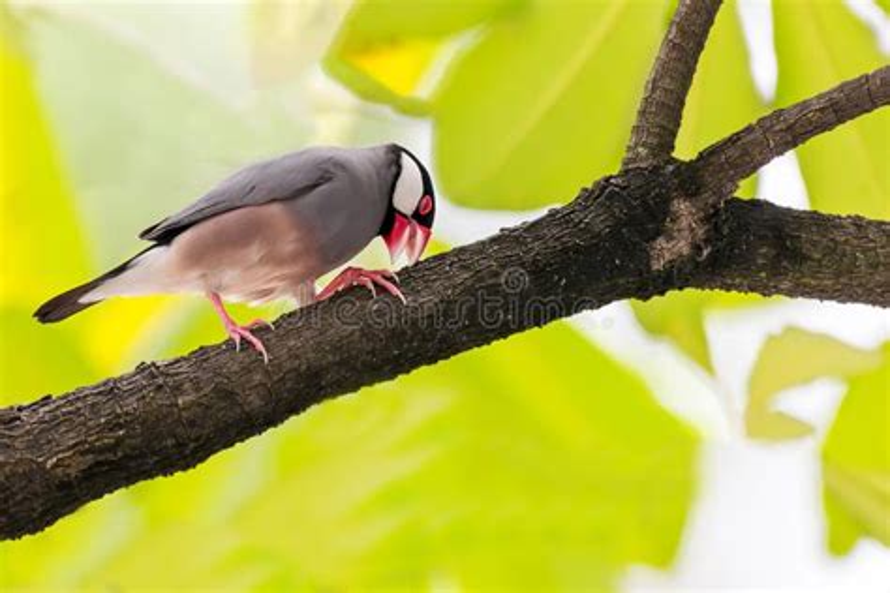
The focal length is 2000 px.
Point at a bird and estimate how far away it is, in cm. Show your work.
Position in the image: (278, 233)
Edge pixels: (34, 312), (432, 188)
Size in pixels = sqrt((432 - 34)**2 + (312 - 188)**2) = 417 px
True size ~ 14.0 cm
Distance = focal length * true size / size in pixels = 2000 * 14.0 / 417 = 67.1 cm
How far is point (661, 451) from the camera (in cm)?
70.3
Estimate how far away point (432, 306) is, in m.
0.597
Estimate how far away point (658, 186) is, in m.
0.607
